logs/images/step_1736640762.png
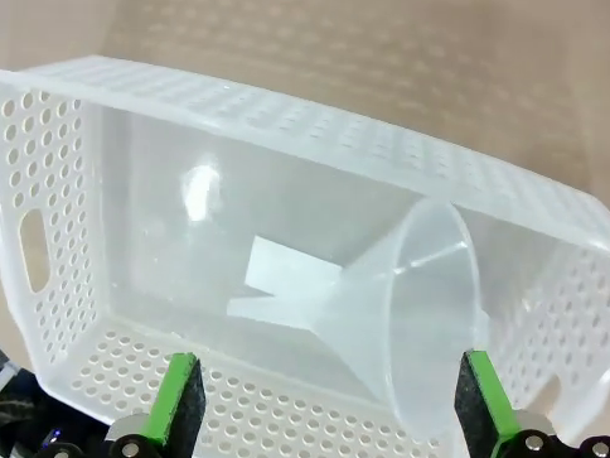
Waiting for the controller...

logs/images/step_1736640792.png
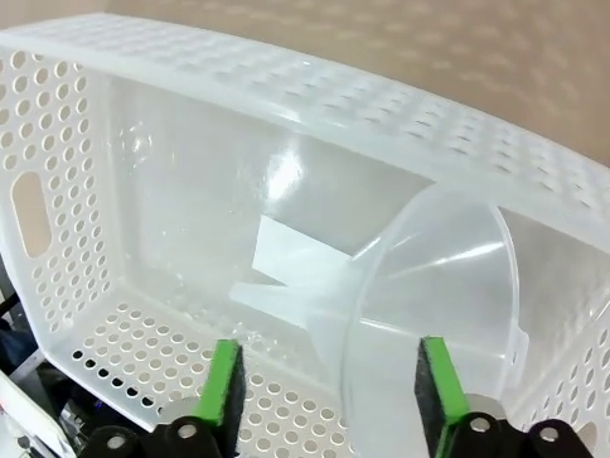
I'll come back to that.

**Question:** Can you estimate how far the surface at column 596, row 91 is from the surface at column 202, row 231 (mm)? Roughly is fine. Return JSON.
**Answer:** {"answer_mm": 199}

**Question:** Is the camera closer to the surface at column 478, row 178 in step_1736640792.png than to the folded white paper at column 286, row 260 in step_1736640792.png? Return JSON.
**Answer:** {"answer": true}

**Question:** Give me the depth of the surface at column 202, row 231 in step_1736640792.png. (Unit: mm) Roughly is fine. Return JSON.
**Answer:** {"answer_mm": 243}

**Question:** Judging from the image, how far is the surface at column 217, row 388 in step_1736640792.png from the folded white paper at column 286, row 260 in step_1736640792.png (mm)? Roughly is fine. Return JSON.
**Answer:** {"answer_mm": 115}

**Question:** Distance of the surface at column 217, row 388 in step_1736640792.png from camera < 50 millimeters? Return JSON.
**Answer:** {"answer": false}

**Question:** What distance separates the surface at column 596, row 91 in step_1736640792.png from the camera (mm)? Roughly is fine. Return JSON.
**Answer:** {"answer_mm": 125}

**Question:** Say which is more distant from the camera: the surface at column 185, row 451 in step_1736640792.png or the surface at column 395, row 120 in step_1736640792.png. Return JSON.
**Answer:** {"answer": "surface at column 395, row 120 in step_1736640792.png"}

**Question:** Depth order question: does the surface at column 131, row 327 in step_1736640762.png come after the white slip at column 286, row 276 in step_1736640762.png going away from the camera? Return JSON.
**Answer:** {"answer": true}

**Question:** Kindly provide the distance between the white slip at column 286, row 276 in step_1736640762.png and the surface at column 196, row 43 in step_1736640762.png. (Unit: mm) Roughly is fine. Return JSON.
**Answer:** {"answer_mm": 135}

